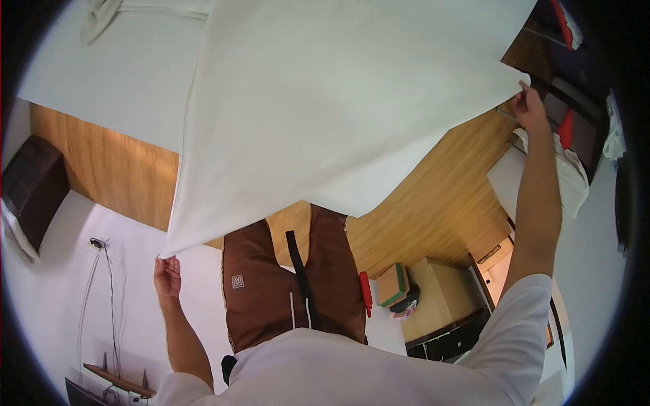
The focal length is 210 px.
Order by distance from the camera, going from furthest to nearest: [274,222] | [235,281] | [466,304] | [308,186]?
[466,304]
[274,222]
[235,281]
[308,186]

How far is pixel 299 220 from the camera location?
1.287 m

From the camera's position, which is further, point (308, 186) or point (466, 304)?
point (466, 304)

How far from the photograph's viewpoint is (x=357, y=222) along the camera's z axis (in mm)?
1384

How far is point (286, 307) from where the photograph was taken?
1.360ft

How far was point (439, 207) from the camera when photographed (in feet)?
4.652

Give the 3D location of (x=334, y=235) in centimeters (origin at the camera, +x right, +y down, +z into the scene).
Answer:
(6.3, 9.7, 64.5)

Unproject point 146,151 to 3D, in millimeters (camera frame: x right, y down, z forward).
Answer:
(-855, -274, 766)

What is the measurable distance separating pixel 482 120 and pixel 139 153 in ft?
6.232

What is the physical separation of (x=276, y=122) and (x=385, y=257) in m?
1.755

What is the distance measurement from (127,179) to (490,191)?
2.854 metres

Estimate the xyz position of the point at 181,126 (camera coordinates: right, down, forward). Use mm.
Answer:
(-225, -134, 280)

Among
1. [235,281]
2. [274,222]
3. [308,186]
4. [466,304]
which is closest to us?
[308,186]

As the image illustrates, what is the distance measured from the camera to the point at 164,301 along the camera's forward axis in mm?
386

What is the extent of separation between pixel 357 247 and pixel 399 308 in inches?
36.03

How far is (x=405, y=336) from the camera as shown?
1644 mm

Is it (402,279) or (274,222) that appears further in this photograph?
(402,279)

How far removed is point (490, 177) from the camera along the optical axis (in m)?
1.282

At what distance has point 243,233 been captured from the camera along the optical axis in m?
0.512

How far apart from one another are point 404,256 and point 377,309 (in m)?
0.611

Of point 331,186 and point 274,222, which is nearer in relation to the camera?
point 331,186

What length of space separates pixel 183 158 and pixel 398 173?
447 mm

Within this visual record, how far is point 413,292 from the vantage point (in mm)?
1746
